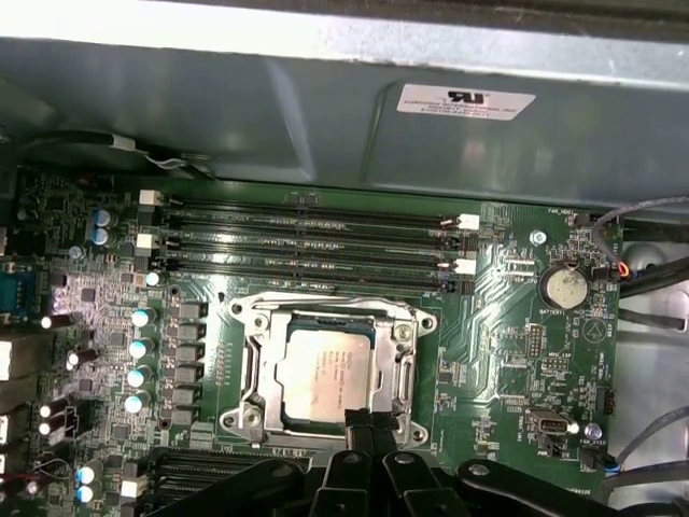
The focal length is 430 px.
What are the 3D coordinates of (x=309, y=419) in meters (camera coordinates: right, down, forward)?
(-0.017, 0.074, 0.203)

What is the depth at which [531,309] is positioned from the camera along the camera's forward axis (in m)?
0.21

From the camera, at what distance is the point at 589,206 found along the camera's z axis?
209 millimetres

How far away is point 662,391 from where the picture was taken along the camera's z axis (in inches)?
8.91

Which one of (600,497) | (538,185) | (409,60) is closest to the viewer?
(409,60)

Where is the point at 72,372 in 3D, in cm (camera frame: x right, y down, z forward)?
(-13.5, 5.4, 21.0)

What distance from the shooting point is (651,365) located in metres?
0.23

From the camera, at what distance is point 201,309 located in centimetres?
20.7

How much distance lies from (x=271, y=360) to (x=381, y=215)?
0.288ft

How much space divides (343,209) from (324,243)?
0.064ft

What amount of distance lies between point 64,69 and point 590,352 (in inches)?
9.49

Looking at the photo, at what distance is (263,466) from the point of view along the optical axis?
108 millimetres

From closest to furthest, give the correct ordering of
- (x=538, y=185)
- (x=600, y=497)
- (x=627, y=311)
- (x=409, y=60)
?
(x=409, y=60), (x=538, y=185), (x=600, y=497), (x=627, y=311)

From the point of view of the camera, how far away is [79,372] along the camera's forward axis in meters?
0.21

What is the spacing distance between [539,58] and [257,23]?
1.67 inches

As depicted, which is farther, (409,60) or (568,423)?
(568,423)

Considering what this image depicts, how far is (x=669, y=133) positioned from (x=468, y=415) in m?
0.15

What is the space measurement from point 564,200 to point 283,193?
137 mm

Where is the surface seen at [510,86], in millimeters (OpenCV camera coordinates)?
(36, -39, 92)

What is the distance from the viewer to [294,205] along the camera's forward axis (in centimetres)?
21.0

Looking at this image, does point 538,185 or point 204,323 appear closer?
point 538,185

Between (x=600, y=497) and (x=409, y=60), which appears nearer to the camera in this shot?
(x=409, y=60)

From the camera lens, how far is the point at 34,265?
210 mm
